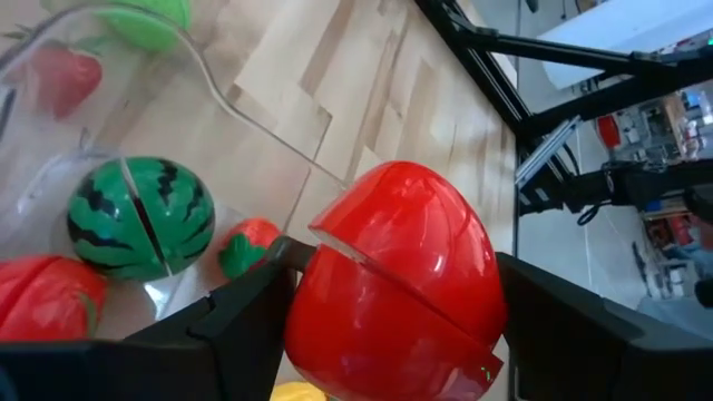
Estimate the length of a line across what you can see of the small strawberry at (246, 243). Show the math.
Physical size ~ 4.0 cm
Edge pixels: (221, 269), (269, 221)
Apparent size = sqrt((269 - 221)**2 + (269 - 221)**2) = 68 px
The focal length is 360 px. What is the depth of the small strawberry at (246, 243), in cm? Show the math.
Distance = focal length * physical size / apparent size = 360 * 4.0 / 68 = 21.2 cm
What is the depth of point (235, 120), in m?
0.26
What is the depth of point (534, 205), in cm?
80.4
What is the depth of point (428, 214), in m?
0.08
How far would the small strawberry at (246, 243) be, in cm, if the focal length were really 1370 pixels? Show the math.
Distance = focal length * physical size / apparent size = 1370 * 4.0 / 68 = 80.6 cm
